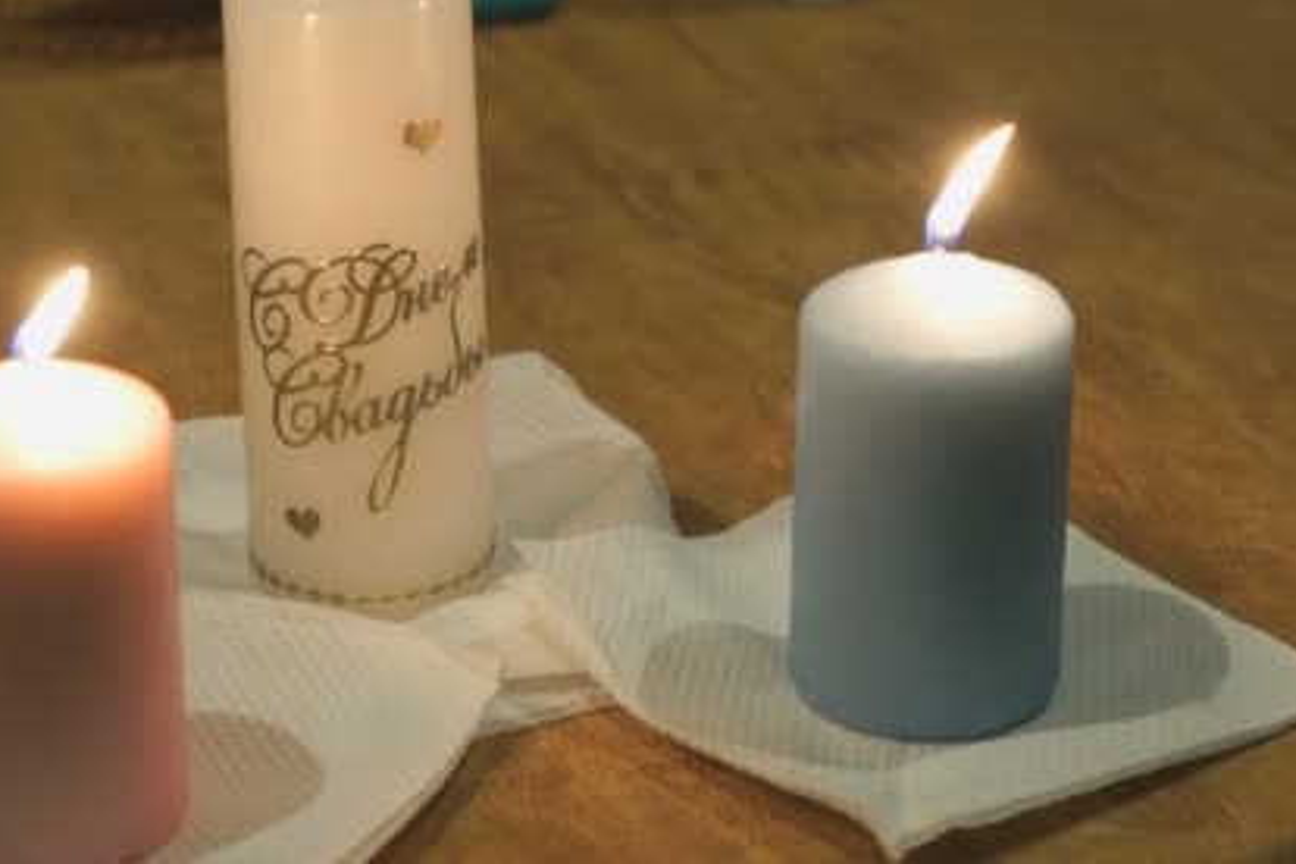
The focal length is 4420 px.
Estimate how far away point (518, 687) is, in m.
0.93
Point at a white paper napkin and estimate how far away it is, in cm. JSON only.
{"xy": [533, 505], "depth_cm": 99.7}
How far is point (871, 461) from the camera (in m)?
0.88
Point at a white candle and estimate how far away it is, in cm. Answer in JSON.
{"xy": [355, 245], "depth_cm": 92.6}
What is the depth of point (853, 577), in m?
0.89
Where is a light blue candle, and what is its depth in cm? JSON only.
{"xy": [934, 486], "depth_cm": 87.9}
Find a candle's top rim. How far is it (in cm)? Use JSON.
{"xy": [26, 427], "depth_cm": 84.5}
